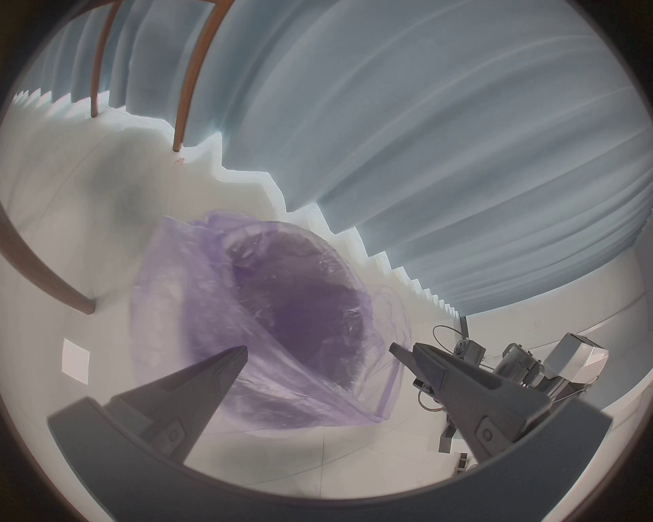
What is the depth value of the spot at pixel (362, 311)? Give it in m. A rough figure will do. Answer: 0.24 m
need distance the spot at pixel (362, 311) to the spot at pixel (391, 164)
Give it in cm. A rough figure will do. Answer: 38 cm
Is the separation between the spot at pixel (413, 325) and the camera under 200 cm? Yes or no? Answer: yes
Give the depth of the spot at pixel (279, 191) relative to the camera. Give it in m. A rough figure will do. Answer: 0.53 m
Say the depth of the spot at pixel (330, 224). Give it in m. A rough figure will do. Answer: 0.59 m
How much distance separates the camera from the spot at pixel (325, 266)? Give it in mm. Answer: 249 mm
